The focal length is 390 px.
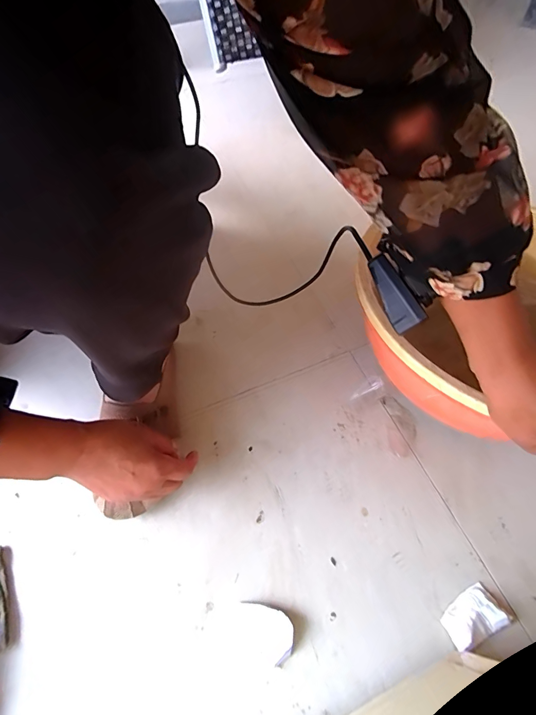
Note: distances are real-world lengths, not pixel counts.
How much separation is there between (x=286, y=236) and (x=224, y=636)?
585 mm

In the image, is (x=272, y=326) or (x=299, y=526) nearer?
(x=299, y=526)

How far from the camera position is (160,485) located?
0.40 metres

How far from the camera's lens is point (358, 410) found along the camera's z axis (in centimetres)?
53.1

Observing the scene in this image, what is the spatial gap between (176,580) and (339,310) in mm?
424

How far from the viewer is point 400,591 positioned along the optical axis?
1.399 ft

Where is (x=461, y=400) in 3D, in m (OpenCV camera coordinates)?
(0.182, 0.041, 0.367)

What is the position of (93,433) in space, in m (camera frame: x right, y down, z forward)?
(-0.162, 0.070, 0.363)

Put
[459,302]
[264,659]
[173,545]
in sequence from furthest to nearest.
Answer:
[173,545] → [264,659] → [459,302]

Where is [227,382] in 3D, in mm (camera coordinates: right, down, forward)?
(-58, 37, 565)

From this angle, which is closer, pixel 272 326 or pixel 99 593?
pixel 99 593

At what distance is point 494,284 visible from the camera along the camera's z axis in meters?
0.29

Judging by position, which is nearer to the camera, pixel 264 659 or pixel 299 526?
pixel 264 659

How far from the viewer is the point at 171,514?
1.506 ft

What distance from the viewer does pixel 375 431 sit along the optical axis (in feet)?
1.70

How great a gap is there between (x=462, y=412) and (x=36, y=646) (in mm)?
490

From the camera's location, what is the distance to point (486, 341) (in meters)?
0.31

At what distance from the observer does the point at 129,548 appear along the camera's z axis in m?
0.44

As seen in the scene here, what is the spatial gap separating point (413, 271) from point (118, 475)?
12.75 inches

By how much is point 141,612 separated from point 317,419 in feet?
0.97

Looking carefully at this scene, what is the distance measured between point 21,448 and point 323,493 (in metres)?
0.33

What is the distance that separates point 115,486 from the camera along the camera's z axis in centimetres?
38.1

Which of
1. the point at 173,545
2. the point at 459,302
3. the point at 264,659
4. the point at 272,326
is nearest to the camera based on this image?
the point at 459,302
